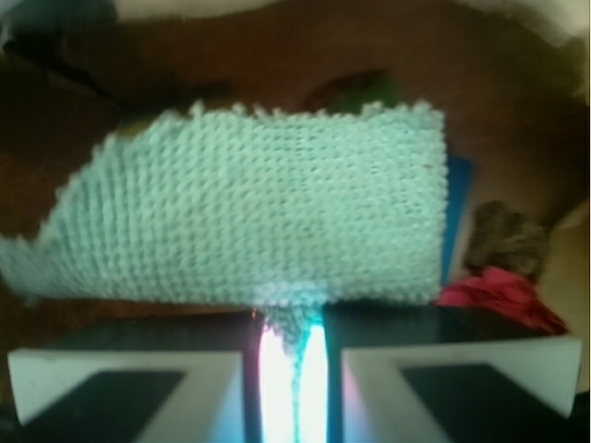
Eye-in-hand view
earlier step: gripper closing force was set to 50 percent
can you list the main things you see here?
knitted cloth, gripper jaws, crumpled red thing, brown clump, something blue
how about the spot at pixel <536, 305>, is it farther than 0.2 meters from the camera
no
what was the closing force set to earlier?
50 percent
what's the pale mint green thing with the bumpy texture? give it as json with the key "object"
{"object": "knitted cloth"}
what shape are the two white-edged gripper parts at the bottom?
they're blocky and roughly rectangular.
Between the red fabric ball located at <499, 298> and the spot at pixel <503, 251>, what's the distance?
approx. 0.019 meters
